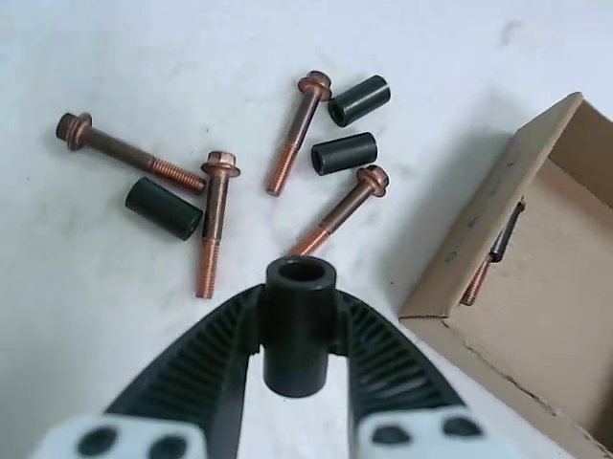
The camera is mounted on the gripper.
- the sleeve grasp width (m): 0.02
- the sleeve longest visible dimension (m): 0.04
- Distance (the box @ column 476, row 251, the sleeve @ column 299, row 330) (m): 0.12
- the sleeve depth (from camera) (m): 0.12
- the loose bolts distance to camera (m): 0.22
